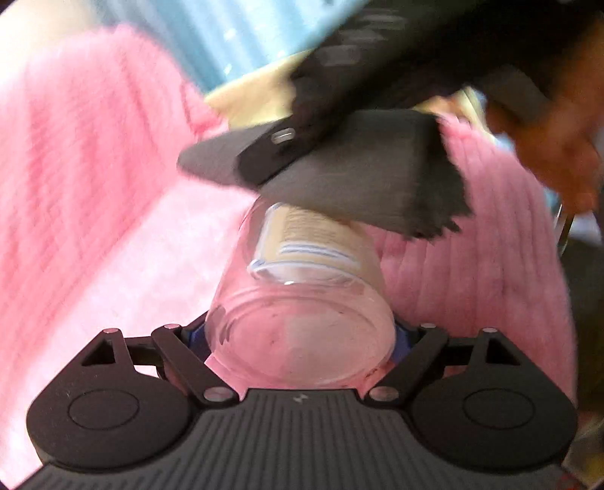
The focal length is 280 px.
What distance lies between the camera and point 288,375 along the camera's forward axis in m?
0.10

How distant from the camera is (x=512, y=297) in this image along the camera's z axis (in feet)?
0.42

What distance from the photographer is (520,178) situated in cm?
19.7

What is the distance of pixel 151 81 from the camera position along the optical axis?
435 mm

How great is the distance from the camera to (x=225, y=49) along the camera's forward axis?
1.696 ft

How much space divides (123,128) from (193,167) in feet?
1.27

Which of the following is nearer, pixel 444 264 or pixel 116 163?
pixel 444 264

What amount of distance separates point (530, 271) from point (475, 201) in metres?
0.09

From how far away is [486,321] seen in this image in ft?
0.41

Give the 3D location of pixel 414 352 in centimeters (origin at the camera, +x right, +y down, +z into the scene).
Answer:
(3.5, 3.3, 7.8)

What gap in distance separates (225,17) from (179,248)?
1.786 ft

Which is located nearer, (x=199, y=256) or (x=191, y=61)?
(x=199, y=256)

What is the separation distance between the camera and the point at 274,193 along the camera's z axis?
127 millimetres

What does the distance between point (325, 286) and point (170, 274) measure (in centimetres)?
23.7

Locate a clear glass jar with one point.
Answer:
(302, 298)

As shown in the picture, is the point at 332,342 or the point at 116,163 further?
the point at 116,163

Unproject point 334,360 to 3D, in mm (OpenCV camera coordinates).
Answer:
(13, 44, 103)

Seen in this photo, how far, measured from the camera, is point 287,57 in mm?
528
